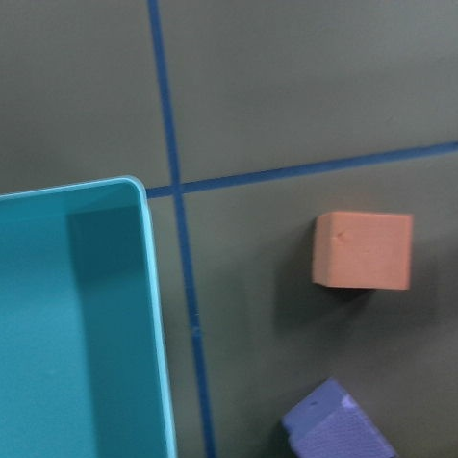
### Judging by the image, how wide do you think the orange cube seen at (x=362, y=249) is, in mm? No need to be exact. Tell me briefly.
Something like 78 mm.

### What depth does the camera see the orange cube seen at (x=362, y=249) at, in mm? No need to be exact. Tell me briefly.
Somewhere near 364 mm.

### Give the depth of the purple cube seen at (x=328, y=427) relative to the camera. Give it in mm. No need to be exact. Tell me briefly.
Close to 363 mm.

